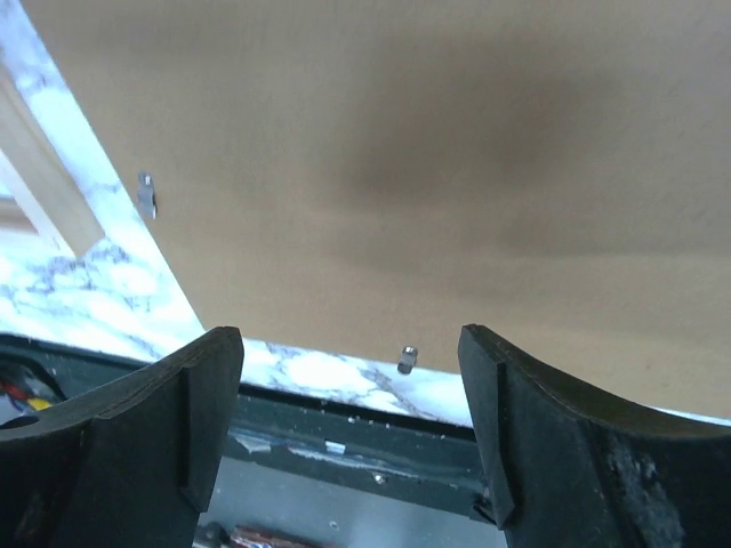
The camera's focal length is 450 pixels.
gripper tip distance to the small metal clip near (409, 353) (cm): 9.0
